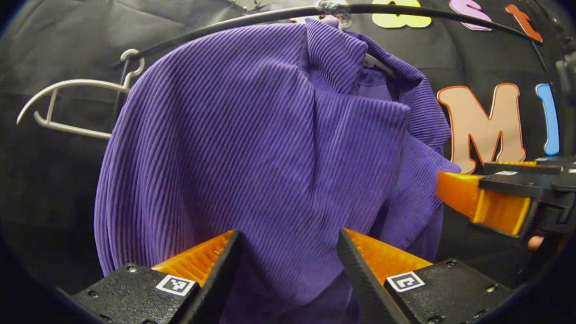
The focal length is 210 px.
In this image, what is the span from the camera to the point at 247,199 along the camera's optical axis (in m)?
0.131

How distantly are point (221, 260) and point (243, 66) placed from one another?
0.134 m

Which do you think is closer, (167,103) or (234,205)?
(167,103)

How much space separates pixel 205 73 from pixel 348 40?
0.366ft

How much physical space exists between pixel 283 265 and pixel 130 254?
0.330ft

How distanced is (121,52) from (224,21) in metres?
0.428

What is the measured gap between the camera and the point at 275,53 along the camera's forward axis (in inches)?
5.24

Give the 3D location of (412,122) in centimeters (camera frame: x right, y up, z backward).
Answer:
(15.1, 5.0, -21.9)

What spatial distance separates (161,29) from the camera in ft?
1.530

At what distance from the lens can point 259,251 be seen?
13.3 centimetres

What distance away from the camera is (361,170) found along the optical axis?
0.137 m

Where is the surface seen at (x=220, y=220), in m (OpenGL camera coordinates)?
(-0.044, -0.045, -0.129)

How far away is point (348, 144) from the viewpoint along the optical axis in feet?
0.438

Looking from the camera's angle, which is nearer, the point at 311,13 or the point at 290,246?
the point at 290,246

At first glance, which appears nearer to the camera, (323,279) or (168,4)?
(323,279)

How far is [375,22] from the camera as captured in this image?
22.08 inches

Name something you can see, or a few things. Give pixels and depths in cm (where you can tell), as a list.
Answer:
- shirt (262, 145): 12.9 cm
- bare hanger (65, 103)
- rail (235, 21): 22.2 cm

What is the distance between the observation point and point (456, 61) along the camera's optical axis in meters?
0.434
